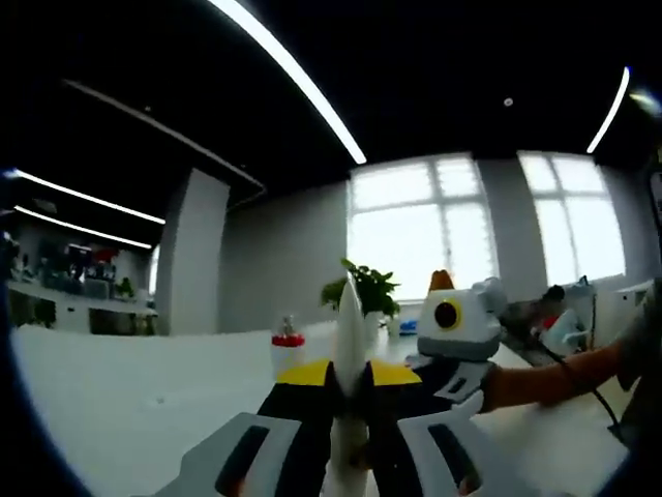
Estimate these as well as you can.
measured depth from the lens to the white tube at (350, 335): 103 millimeters
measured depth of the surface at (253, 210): 3463 millimeters
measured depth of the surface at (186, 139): 1733 millimeters
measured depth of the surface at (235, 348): 674 millimeters
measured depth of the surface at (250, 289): 3162 millimeters
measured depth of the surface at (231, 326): 3231 millimeters
